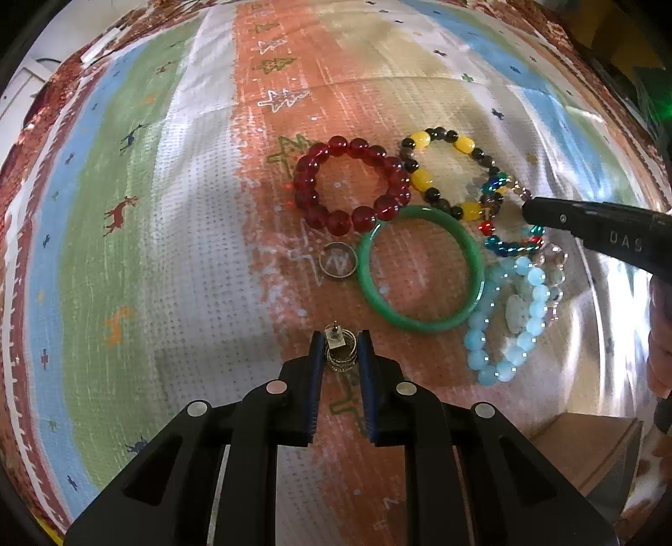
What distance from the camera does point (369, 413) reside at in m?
0.072

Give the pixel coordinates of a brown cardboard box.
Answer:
(588, 453)

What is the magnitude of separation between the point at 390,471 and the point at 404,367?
0.059 m

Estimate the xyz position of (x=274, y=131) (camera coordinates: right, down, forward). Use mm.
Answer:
(-46, -101, 156)

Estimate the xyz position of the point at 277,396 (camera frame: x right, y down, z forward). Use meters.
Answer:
(-0.020, 0.037, 0.073)

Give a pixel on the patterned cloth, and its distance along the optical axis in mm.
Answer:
(167, 209), 133 mm

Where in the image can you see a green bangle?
(420, 269)

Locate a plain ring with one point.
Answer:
[337, 262]

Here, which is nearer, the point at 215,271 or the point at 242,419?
the point at 242,419

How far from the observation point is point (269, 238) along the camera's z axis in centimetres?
13.4

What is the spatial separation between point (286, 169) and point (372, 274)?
83mm

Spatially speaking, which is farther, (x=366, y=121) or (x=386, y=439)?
(x=366, y=121)

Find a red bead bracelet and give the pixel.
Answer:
(350, 185)

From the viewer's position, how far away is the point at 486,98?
18.1 centimetres

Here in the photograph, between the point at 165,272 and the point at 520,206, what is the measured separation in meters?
0.240

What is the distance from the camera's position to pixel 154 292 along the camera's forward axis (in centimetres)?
11.9

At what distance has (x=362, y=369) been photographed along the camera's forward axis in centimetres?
9.4

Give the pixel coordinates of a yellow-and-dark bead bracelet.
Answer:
(444, 172)

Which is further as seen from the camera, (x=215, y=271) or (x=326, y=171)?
(x=326, y=171)

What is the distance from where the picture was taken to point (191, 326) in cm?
11.7

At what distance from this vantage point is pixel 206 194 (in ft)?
0.452

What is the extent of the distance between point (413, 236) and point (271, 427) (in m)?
0.119

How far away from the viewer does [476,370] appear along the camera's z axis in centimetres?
12.0
